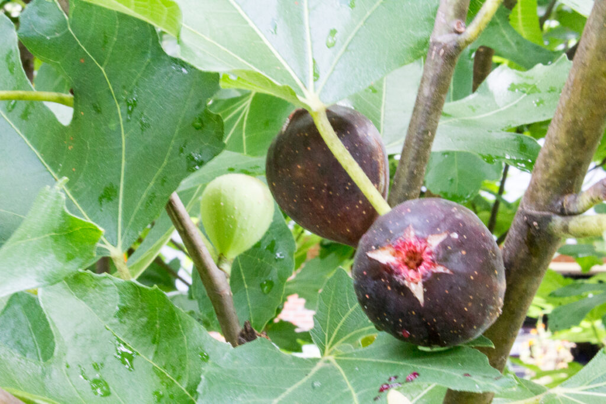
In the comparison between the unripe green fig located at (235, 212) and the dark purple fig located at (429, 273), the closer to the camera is the dark purple fig.
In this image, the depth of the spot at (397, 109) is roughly 0.39 m.
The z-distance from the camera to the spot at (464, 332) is 0.25 m.
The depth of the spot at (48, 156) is 0.32 m.
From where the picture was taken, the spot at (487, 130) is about 0.35 m away.
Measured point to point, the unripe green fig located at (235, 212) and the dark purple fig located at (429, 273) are 0.11 m apart.
